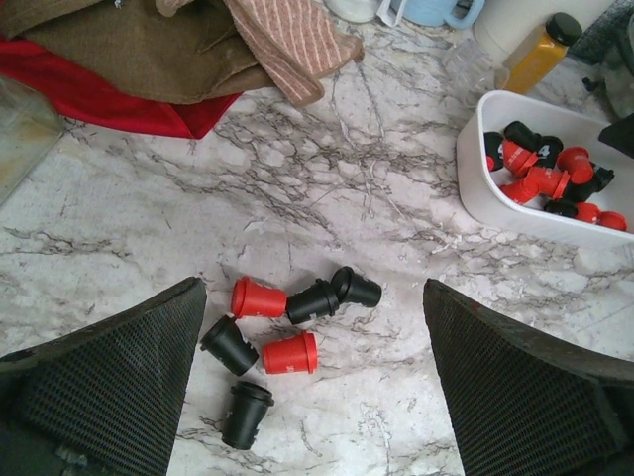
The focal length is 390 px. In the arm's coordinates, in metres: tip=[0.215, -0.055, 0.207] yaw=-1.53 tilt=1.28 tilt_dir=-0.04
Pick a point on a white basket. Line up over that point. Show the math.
White basket: at (500, 108)
Spot straight below the gripper: (249, 345)
Error right in the picture ~ 0.284 m
Error up in the picture ~ 0.287 m
Picture right, in the arm's axes = (cos(yaw), sin(yaw)) = (cos(-1.53), sin(-1.53)) = (0.041, -0.999)
Picture up, in the arm's axes = (-sin(yaw), cos(yaw)) = (0.999, 0.041)
Move = error right * picture right + error up * picture up = 0.284 * (0.041, -0.999) + 0.287 * (0.999, 0.041) = (0.298, -0.272) m
Goal = tip + move = (0.215, -0.055) + (0.298, -0.272) = (0.513, -0.327) m
Length of the move = sqrt(0.298**2 + (-0.272)**2) = 0.403 m
Lined up before moving (within 0.02 m)? 0.403 >= 0.02, so no
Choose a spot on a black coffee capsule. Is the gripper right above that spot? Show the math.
Black coffee capsule: at (225, 342)
Spot straight below the gripper: (249, 345)
Error right in the picture ~ -0.019 m
Error up in the picture ~ 0.001 m
Picture right, in the arm's axes = (cos(yaw), sin(yaw)) = (cos(-1.53), sin(-1.53)) = (0.041, -0.999)
Picture up, in the arm's axes = (-sin(yaw), cos(yaw)) = (0.999, 0.041)
Move = error right * picture right + error up * picture up = -0.019 * (0.041, -0.999) + 0.001 * (0.999, 0.041) = (0.000, 0.019) m
Goal = tip + move = (0.215, -0.055) + (0.000, 0.019) = (0.215, -0.036) m
Length of the move = sqrt(0.000**2 + 0.019**2) = 0.019 m
Lined up (within 0.02 m)? 0.019 < 0.02, so yes
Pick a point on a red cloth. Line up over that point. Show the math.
Red cloth: at (77, 93)
Spot straight below the gripper: (249, 345)
Error right in the picture ~ -0.171 m
Error up in the picture ~ 0.218 m
Picture right, in the arm's axes = (cos(yaw), sin(yaw)) = (cos(-1.53), sin(-1.53)) = (0.041, -0.999)
Picture up, in the arm's axes = (-sin(yaw), cos(yaw)) = (0.999, 0.041)
Move = error right * picture right + error up * picture up = -0.171 * (0.041, -0.999) + 0.218 * (0.999, 0.041) = (0.211, 0.180) m
Goal = tip + move = (0.215, -0.055) + (0.211, 0.180) = (0.426, 0.125) m
Length of the move = sqrt(0.211**2 + 0.180**2) = 0.277 m
Lined up before moving (within 0.02 m)? 0.277 >= 0.02, so no
